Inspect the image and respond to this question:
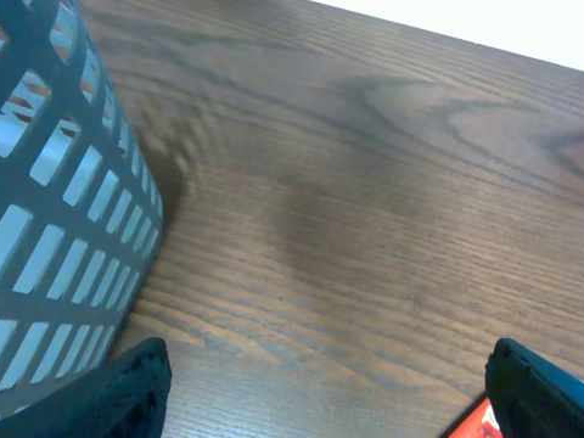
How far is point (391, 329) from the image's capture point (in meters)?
0.309

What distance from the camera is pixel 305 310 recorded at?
31.3 centimetres

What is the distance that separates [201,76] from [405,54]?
0.205m

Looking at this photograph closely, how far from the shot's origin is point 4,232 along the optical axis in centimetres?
13.4

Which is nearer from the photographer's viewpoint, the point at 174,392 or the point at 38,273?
the point at 38,273

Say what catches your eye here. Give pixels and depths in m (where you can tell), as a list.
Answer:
- sachet [473, 422]
- basket [22, 208]: 0.138 m

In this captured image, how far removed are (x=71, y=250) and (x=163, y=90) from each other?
0.242 metres

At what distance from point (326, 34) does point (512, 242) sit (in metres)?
0.273

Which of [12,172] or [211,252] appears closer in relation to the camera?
[12,172]

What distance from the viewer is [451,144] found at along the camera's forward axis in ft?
1.190

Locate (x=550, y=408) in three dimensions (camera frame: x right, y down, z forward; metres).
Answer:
(0.046, 0.034, 0.066)

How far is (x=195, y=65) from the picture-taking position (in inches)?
15.25

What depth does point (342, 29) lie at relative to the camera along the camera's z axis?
0.404 m

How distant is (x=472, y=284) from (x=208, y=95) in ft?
0.954

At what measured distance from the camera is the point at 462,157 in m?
0.358

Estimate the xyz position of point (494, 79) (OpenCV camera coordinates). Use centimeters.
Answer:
(20.9, -14.4, 38.7)

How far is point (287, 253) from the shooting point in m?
0.328

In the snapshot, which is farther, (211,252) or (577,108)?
(577,108)
